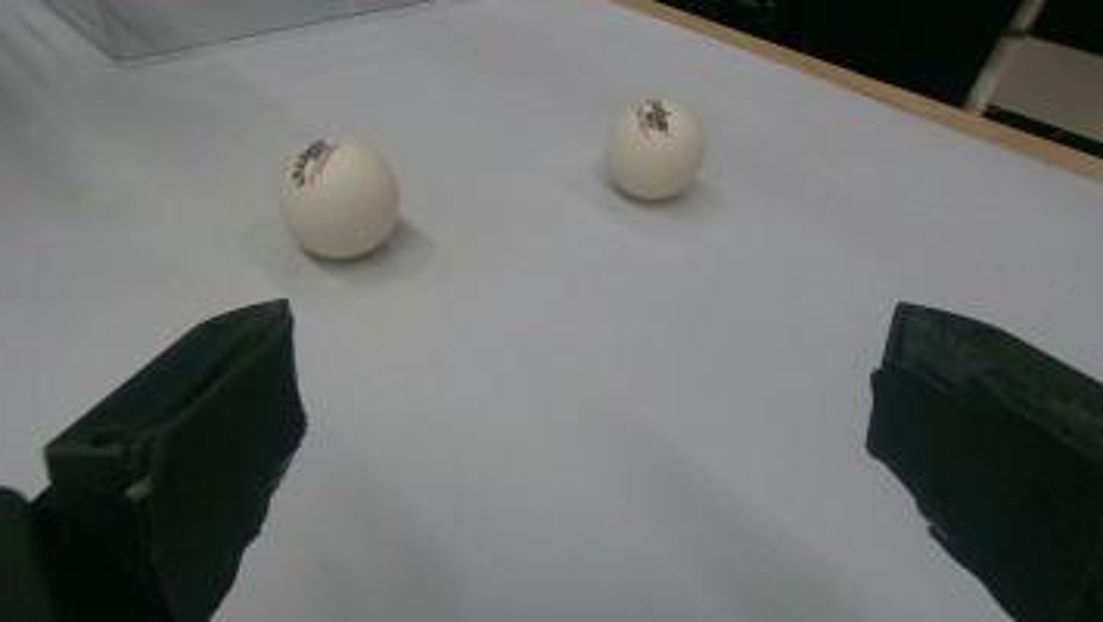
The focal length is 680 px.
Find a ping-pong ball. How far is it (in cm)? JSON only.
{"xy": [340, 188], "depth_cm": 21.2}
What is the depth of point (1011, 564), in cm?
7.1
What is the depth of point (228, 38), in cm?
37.9
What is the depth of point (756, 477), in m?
0.18
